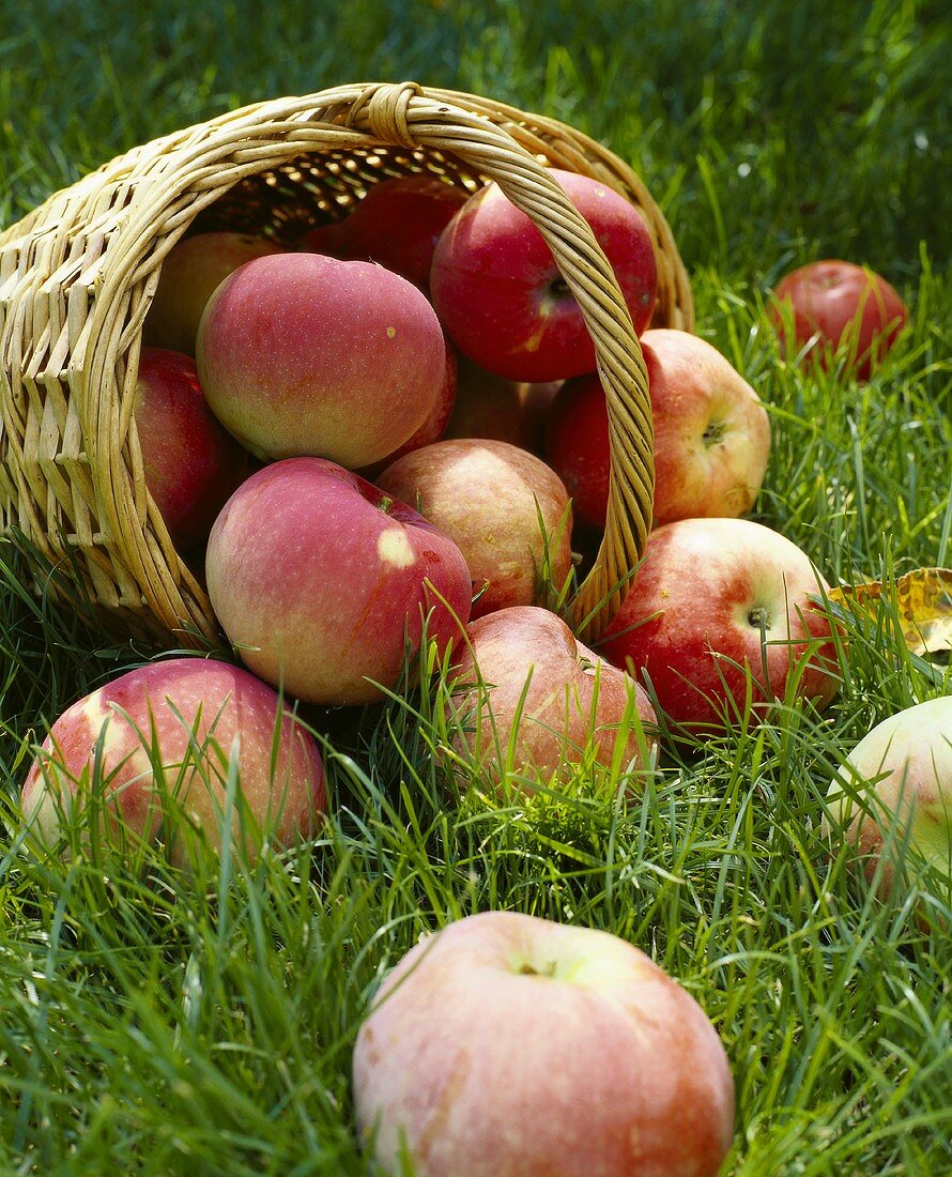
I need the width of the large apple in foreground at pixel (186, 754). Roughly 3.1 inches.
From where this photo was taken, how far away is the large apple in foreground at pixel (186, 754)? Looks like 18.9 inches.
